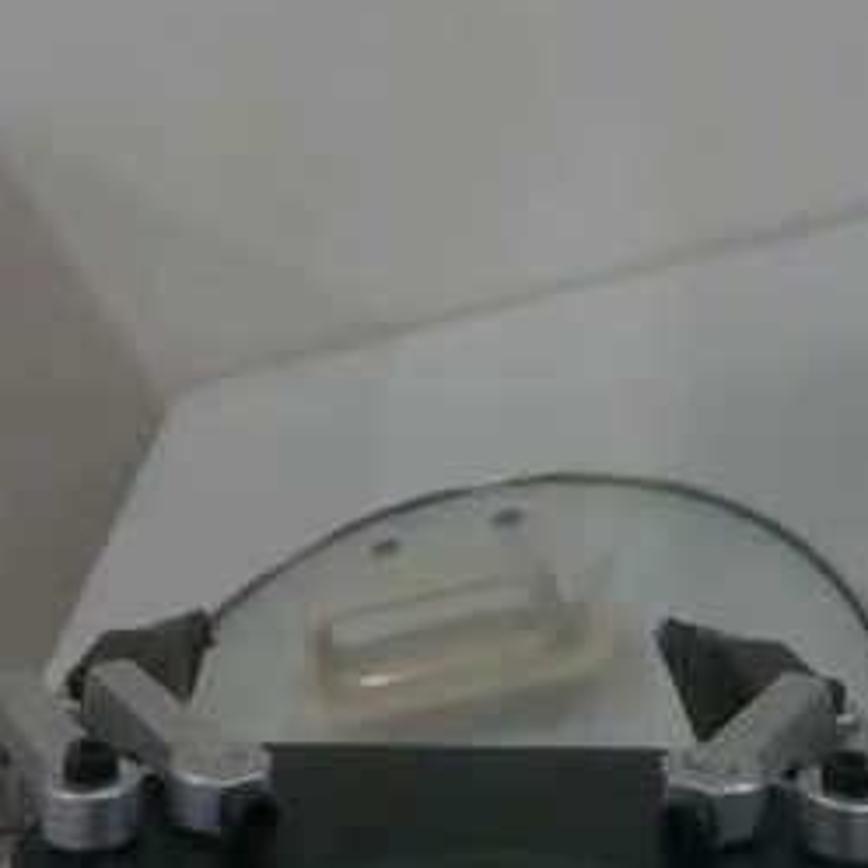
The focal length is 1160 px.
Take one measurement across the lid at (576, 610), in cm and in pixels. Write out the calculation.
Actual size ≈ 25.8 cm
Endpoints: (230, 605), (867, 616)
Apparent size = √((867 − 230)² + (616 − 605)²) = 637 px
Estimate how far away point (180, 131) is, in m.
0.658
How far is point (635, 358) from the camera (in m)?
0.586
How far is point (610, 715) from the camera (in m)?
0.382
